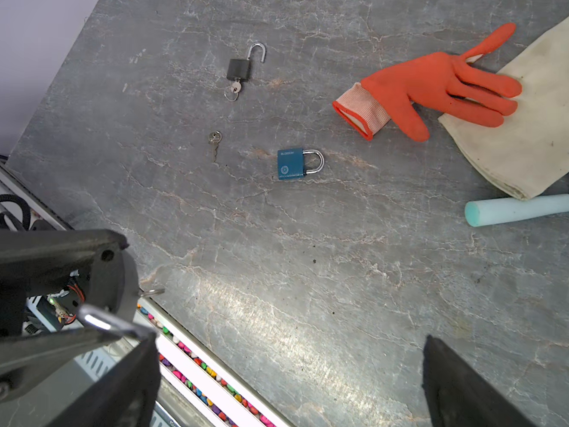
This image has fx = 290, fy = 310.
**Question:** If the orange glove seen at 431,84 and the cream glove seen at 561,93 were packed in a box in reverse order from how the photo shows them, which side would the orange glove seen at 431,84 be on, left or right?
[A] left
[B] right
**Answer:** B

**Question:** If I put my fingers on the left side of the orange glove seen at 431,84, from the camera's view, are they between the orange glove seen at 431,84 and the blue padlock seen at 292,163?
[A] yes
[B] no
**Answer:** A

